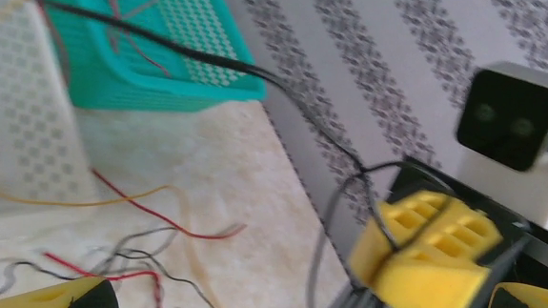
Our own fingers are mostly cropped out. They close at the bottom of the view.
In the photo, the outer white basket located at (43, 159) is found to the left of the gripper.
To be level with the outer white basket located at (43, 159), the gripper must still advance 18.2 centimetres.
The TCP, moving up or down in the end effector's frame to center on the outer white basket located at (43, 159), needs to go 4.9 centimetres down.
